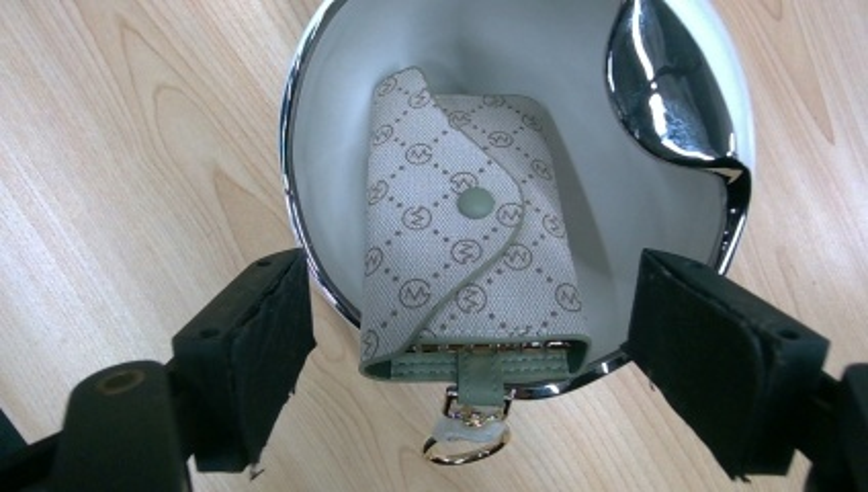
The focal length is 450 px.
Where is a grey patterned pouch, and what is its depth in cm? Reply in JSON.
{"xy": [473, 318], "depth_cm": 11.8}
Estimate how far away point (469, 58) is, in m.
0.168
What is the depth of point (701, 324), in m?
0.076
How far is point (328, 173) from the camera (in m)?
0.146
